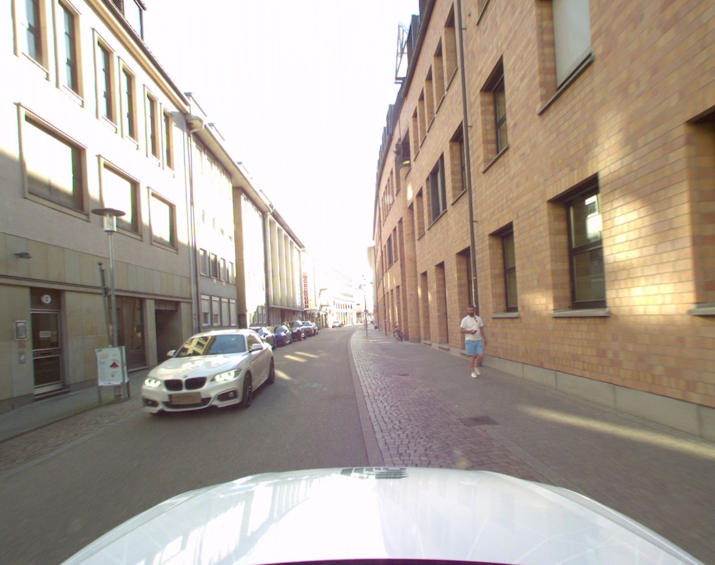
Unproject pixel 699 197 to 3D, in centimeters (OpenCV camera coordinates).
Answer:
(387, -95, 452)

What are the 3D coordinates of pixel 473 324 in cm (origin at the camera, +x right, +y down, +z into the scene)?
(284, 102, 961)

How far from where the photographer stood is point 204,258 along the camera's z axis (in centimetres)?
2221

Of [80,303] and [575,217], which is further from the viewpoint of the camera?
[80,303]

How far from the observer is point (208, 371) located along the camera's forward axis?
6953 mm

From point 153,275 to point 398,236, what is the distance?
46.2 feet

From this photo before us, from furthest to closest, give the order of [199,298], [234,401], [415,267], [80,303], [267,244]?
[267,244] → [415,267] → [199,298] → [80,303] → [234,401]

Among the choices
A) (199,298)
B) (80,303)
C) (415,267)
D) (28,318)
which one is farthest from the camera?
(415,267)

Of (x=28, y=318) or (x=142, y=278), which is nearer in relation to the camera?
(x=28, y=318)

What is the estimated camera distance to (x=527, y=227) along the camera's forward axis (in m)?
8.34

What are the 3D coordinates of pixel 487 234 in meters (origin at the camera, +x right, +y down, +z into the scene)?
(3.40, -1.21, 10.50)

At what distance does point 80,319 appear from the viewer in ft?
38.6

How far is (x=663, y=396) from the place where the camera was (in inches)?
189

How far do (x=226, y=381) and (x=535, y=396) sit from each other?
540 centimetres

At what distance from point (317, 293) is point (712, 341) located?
6671 cm

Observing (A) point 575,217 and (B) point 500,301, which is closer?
(A) point 575,217

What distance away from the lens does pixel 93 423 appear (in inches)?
277

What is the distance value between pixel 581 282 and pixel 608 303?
1.76 meters

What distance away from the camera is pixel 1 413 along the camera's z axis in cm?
883

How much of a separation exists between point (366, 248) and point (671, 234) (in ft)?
218

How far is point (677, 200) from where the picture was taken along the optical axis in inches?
182

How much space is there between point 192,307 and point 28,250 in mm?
9664

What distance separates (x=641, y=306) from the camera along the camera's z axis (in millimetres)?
5167
